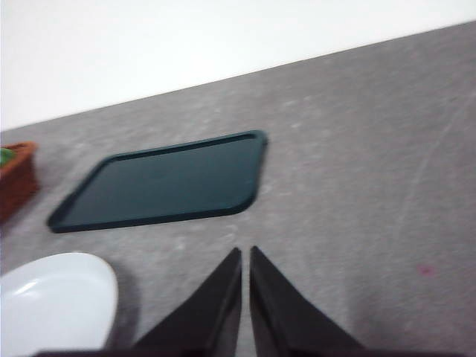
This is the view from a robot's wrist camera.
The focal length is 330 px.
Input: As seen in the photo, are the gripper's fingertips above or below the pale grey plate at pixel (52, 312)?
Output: above
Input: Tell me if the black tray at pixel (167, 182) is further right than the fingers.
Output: no
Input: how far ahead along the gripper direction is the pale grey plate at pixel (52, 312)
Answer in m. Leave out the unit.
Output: 0.124
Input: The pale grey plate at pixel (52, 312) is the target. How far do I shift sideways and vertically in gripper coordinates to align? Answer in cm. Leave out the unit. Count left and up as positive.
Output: (+16.5, -14.1)
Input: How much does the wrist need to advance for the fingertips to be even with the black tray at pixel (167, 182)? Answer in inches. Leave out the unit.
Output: 11.2
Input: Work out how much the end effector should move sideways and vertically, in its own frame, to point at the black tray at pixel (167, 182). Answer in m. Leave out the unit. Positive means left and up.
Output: (+0.096, -0.085)
